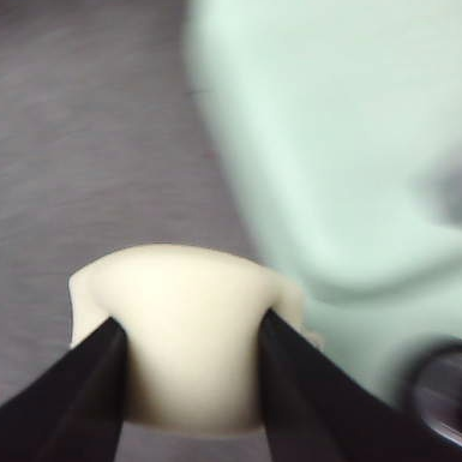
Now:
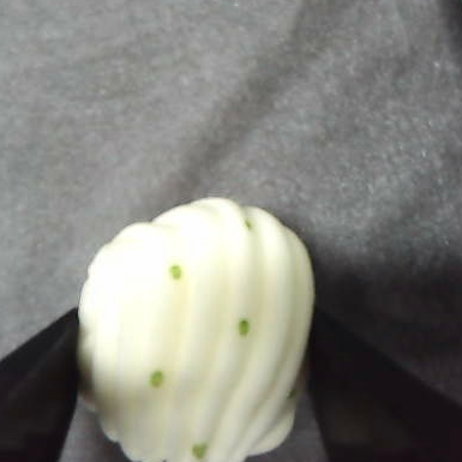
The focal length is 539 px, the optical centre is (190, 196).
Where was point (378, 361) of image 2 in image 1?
on the gripper
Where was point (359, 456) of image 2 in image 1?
on the gripper
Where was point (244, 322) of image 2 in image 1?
out of view
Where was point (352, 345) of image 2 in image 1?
on the gripper
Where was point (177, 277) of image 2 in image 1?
out of view
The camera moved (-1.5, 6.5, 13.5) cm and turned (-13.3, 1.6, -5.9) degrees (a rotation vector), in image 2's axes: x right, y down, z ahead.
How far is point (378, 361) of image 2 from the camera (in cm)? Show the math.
In image 1: it moves with the camera, so can't triangulate
Estimated depth ~ 9.4 cm
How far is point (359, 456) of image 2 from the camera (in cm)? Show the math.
In image 1: it moves with the camera, so can't triangulate
Estimated depth ~ 9.0 cm
